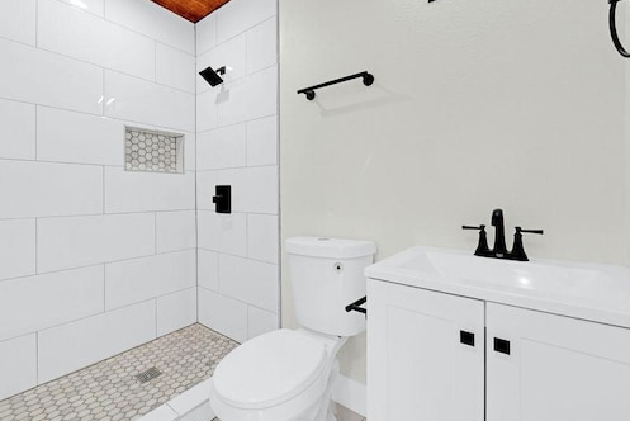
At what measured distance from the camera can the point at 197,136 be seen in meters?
2.18

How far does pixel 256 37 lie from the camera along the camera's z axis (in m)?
1.78

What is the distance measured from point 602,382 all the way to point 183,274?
214 centimetres

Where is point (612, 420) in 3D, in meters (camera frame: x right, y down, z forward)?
(0.54, 0.38, 0.58)

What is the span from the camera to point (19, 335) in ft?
4.94

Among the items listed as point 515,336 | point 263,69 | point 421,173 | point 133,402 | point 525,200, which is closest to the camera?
point 515,336

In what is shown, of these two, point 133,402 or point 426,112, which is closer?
point 426,112

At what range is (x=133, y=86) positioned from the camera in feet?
6.10

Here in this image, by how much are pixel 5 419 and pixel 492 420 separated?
73.9 inches

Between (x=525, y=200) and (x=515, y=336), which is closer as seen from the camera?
(x=515, y=336)

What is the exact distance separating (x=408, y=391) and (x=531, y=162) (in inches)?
31.9

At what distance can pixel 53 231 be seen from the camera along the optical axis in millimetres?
1590

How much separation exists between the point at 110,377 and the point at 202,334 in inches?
21.8

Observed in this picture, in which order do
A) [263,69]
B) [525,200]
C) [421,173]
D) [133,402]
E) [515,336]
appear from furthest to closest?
[263,69]
[133,402]
[421,173]
[525,200]
[515,336]

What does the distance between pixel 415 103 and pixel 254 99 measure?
1.00 metres

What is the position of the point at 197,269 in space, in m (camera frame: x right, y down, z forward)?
(-0.85, 0.42, 2.24)

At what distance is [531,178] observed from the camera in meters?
1.01

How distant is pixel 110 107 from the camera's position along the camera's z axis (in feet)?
5.79

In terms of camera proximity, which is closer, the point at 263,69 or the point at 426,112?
the point at 426,112

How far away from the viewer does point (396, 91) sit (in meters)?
1.28

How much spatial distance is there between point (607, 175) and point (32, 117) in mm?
2375

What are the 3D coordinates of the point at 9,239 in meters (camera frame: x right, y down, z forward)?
(-1.45, 0.13, 1.46)

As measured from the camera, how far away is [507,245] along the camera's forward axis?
1064 mm
